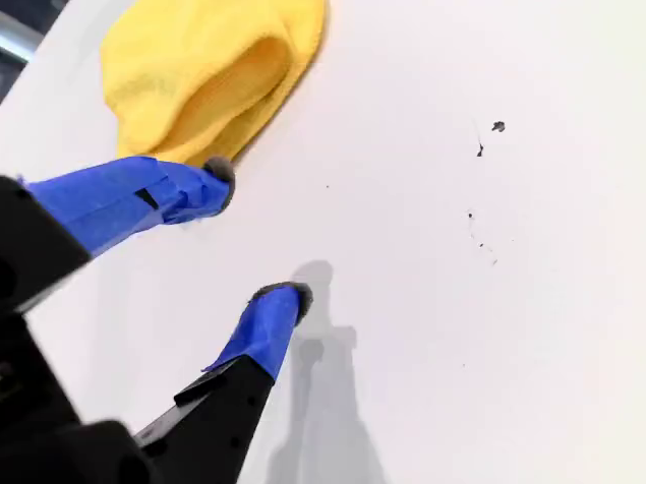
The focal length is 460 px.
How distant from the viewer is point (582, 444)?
0.114 metres

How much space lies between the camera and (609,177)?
130mm

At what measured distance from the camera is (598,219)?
0.420 feet

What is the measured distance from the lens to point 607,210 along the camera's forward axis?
127 millimetres
